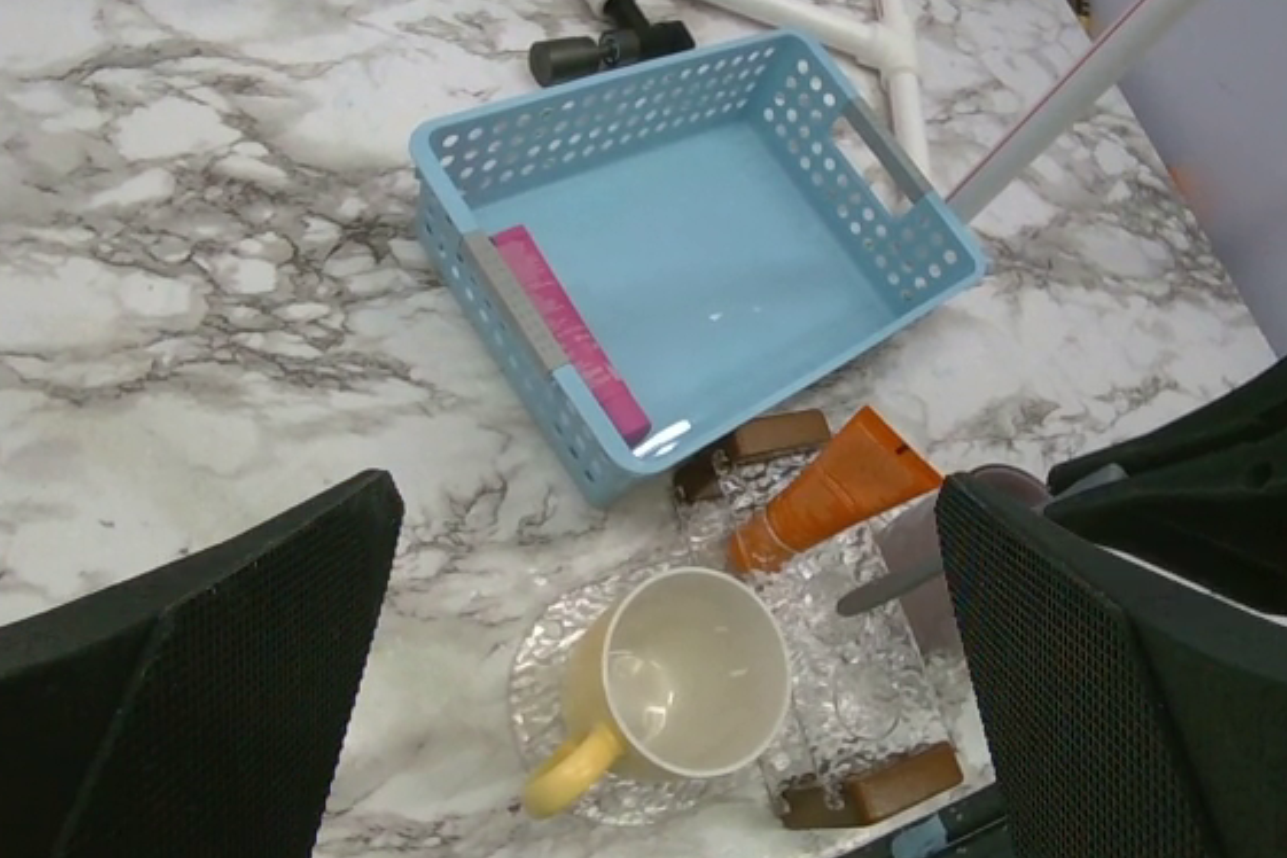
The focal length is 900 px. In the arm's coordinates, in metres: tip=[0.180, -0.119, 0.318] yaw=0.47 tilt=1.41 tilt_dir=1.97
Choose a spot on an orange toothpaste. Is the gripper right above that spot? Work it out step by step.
Orange toothpaste: at (866, 471)
Spot straight below the gripper: (423, 742)
Gap right in the image ~ 0.151 m
Gap up in the image ~ 0.099 m
Image right, in the arm's axes = (cos(yaw), sin(yaw)) = (cos(0.47), sin(0.47)) = (0.892, 0.453)
Image up, in the arm's axes = (-sin(yaw), cos(yaw)) = (-0.453, 0.892)
Move = gap right * image right + gap up * image up = 0.151 * (0.892, 0.453) + 0.099 * (-0.453, 0.892) = (0.090, 0.157) m
New position = tip + move = (0.180, -0.119) + (0.090, 0.157) = (0.270, 0.038) m
Length of the move = sqrt(0.090**2 + 0.157**2) = 0.181 m
Lined up (within 0.02 m)? 0.181 >= 0.02, so no
